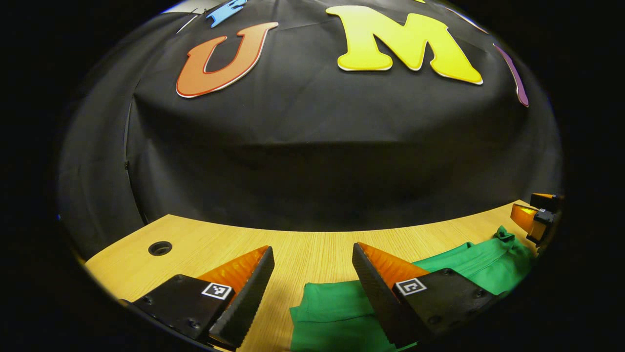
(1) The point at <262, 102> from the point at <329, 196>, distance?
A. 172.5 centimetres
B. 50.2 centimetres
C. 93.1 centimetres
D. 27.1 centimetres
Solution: D. 27.1 centimetres
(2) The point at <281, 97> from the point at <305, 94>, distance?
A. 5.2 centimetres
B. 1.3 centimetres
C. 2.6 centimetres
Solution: A. 5.2 centimetres
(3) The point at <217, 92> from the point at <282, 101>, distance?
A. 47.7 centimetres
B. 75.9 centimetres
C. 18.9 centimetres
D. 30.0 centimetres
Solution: C. 18.9 centimetres
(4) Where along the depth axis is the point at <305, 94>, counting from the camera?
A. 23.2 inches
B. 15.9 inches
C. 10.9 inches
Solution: C. 10.9 inches
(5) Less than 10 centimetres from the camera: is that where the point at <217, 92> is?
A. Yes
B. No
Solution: B. No
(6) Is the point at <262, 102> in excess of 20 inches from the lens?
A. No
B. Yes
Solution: A. No
